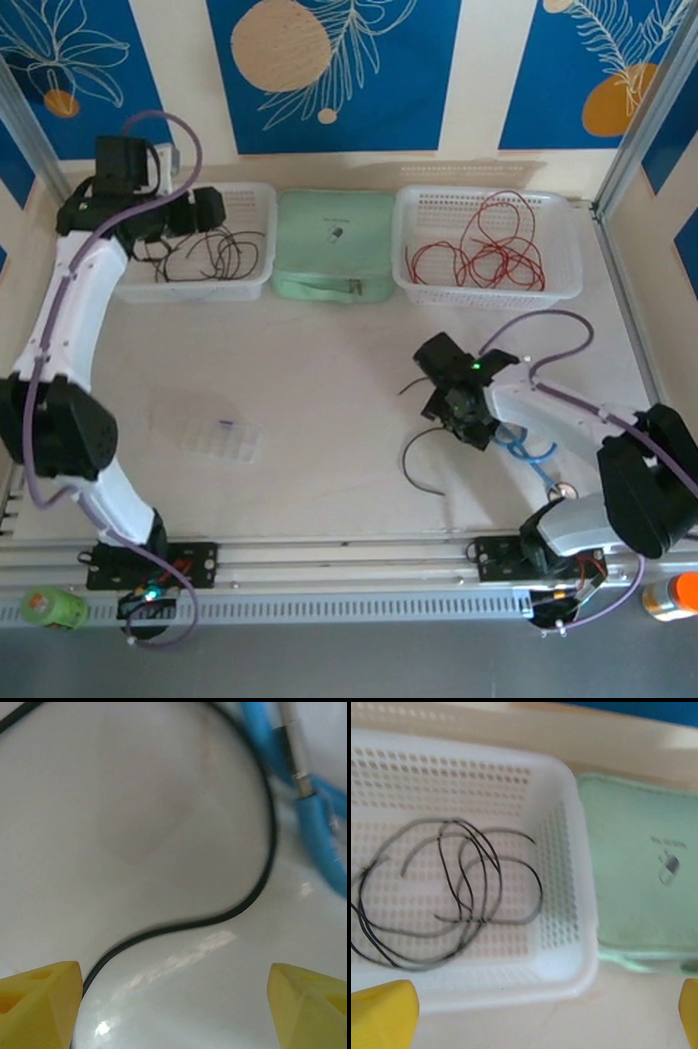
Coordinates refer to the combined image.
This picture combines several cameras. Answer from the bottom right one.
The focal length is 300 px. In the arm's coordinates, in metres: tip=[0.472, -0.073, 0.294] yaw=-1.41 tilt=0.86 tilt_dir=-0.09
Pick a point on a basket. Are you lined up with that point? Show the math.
Basket: at (561, 953)
Spot straight below the gripper: (491, 1000)
Offset right in the image ≈ 0.075 m
Offset up in the image ≈ 0.047 m
Image right, in the arm's axes = (cos(yaw), sin(yaw)) = (cos(-1.41), sin(-1.41)) = (0.160, -0.987)
Image up, in the arm's axes = (-sin(yaw), cos(yaw)) = (0.987, 0.160)
Move = offset right * image right + offset up * image up = 0.075 * (0.160, -0.987) + 0.047 * (0.987, 0.160) = (0.058, -0.067) m
Goal = tip + move = (0.472, -0.073) + (0.058, -0.067) = (0.530, -0.140) m
Distance to move = sqrt(0.058^2 + (-0.067)^2) = 0.089 m
Lined up (within 0.02 m)? 0.089 >= 0.02, so no
